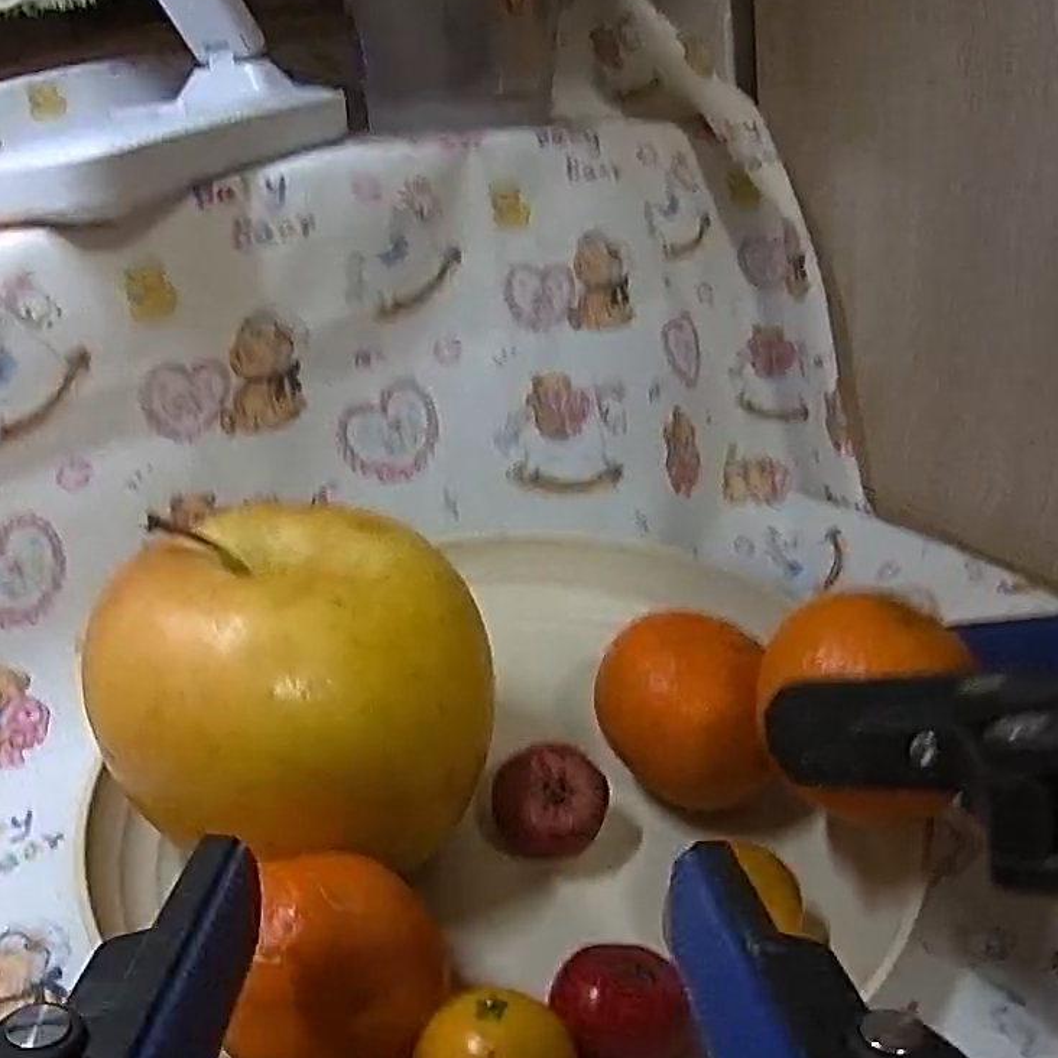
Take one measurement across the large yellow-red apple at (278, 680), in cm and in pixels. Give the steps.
True size ≈ 8.6 cm
Endpoints: (80, 663), (494, 699)
Size in pixels = sqrt((494 - 80)^2 + (699 - 663)^2) = 416 px
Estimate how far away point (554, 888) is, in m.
0.193
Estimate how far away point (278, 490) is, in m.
0.282
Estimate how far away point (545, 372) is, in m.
0.306
